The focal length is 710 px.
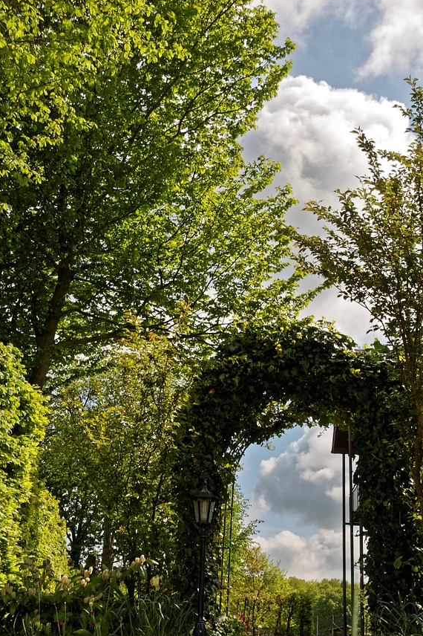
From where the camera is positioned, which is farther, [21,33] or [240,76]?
[240,76]

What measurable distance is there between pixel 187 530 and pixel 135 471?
3.62 feet

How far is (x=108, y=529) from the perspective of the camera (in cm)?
1097

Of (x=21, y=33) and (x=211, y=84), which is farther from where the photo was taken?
(x=211, y=84)

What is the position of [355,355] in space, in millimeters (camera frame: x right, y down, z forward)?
(2110, 553, 10408)

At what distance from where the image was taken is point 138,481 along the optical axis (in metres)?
10.1

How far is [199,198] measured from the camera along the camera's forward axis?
1626cm

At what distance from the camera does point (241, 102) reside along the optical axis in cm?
1659

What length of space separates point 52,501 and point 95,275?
6326 millimetres

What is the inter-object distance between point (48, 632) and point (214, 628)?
250cm

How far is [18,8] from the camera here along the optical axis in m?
11.0

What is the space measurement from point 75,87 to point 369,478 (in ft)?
29.3

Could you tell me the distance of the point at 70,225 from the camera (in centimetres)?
1487

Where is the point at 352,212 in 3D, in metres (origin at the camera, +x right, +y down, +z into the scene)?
(1.91, -1.43, 9.66)

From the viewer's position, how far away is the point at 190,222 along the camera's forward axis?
53.3ft

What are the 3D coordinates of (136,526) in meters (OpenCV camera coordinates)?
(-1.04, 2.90, 9.81)

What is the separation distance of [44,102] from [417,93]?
739cm

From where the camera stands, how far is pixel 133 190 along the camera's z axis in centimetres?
1521

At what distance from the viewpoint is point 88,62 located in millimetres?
12329

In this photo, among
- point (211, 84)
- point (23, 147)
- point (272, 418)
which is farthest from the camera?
point (211, 84)

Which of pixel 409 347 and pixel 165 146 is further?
pixel 165 146

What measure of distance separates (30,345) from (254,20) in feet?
29.4

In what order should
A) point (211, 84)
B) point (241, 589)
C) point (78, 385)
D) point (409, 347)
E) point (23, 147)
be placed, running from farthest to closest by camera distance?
point (241, 589)
point (78, 385)
point (211, 84)
point (23, 147)
point (409, 347)
